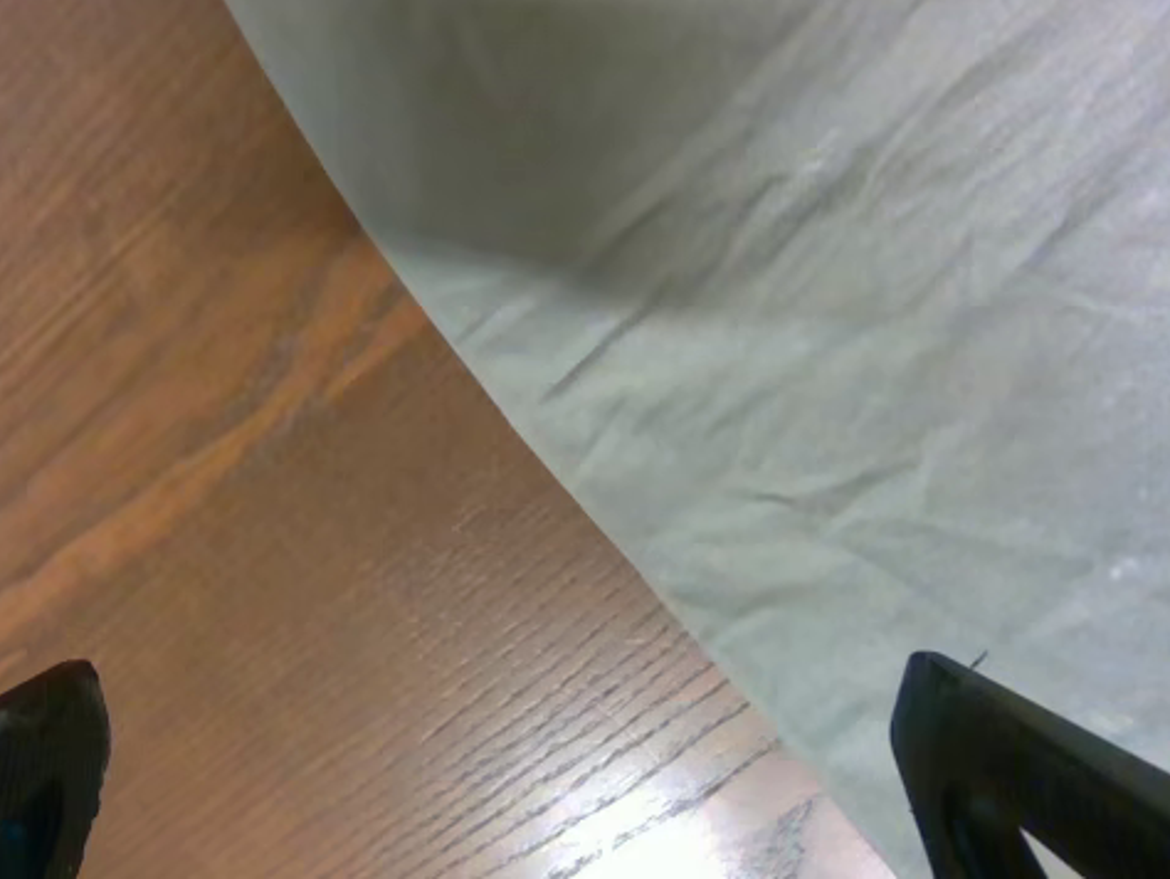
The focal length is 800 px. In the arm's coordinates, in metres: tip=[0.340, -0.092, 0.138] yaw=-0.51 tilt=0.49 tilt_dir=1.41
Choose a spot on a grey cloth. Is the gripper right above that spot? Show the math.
Grey cloth: at (838, 248)
Where the gripper would land: (585, 561)
Gap right in the picture ~ 0.068 m
Gap up in the picture ~ 0.086 m
Picture right, in the arm's axes = (cos(yaw), sin(yaw)) = (cos(-0.51), sin(-0.51)) = (0.873, -0.488)
Picture up, in the arm's axes = (-sin(yaw), cos(yaw)) = (0.488, 0.873)
Move = gap right * picture right + gap up * picture up = 0.068 * (0.873, -0.488) + 0.086 * (0.488, 0.873) = (0.101, 0.042) m
New position = tip + move = (0.340, -0.092) + (0.101, 0.042) = (0.441, -0.050) m
Distance to move = sqrt(0.101**2 + 0.042**2) = 0.109 m
Lined up (within 0.02 m)? 0.109 >= 0.02, so no
